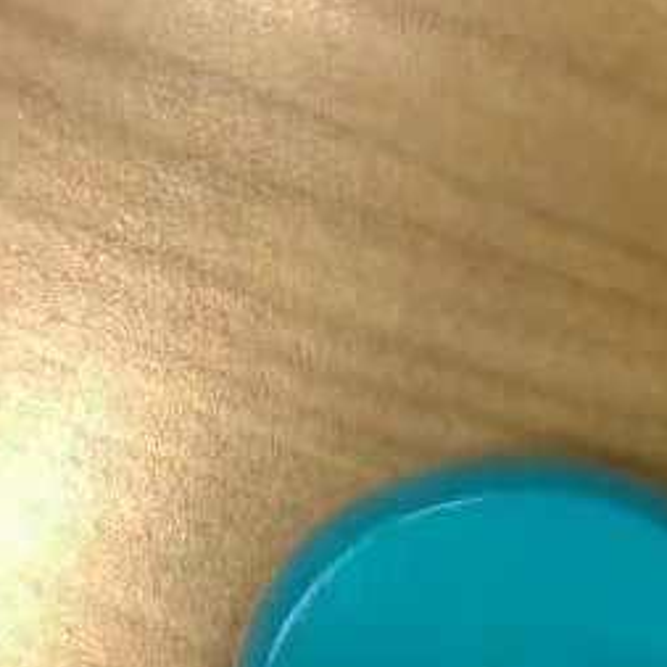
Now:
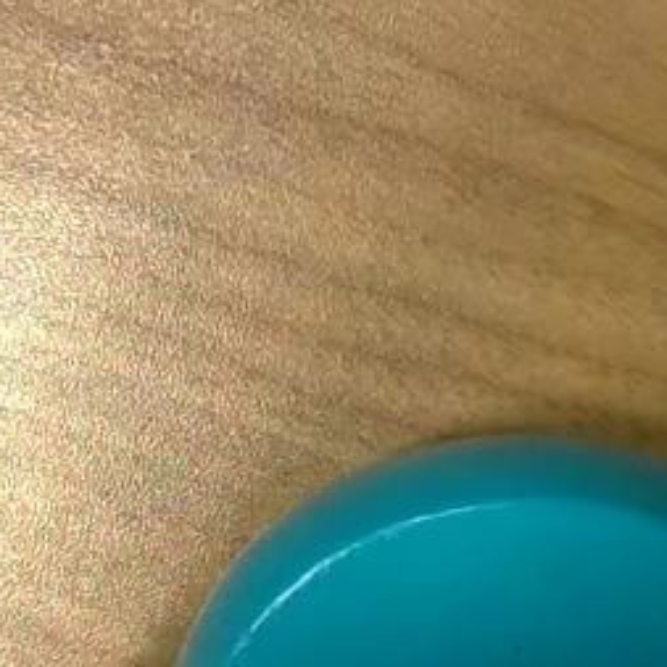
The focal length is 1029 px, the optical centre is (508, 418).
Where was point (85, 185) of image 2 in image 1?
[183, 266]
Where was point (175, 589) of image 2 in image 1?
[237, 585]
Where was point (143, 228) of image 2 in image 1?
[225, 298]
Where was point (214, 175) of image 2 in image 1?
[281, 258]
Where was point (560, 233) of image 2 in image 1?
[547, 303]
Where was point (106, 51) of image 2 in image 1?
[203, 165]
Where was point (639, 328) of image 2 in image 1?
[609, 376]
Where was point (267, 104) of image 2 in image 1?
[324, 204]
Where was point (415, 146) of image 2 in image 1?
[436, 236]
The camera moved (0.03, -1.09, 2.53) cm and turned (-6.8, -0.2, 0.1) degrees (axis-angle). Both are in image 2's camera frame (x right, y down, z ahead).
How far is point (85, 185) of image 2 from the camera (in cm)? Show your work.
Match in image 1: (183, 266)
Lens distortion: small
Corrected for the turn = (183, 266) rotated by (6.8, 0.2, -0.1) degrees = (178, 139)
Shift in x = 178 - 85 = 93 px
Pixels from centre = 178 - 508 = -330 px
Depth = (focal length * move right - pixels from centre * move ahead) / shift = (1029 * 0.03 - (-330) * 2.53) / 93 = (30.87 - (-834.9)) / 93 = 865.77 / 93 = 9.3 cm
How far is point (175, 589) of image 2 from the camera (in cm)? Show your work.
Match in image 1: (237, 585)
Lens distortion: small
Corrected for the turn = (237, 585) rotated by (6.8, 0.2, -0.1) degrees = (244, 462)
Shift in y = 462 - 589 = -127 px
Pixels from centre = 462 - 418 = 44 px
Depth = (focal length * move down - pixels from centre * move ahead) / shift = (1029 * (-1.09) - 44 * 2.53) / (-127) = (-1121.61 - 111.32) / (-127) = -1232.93 / (-127) = 9.7 cm
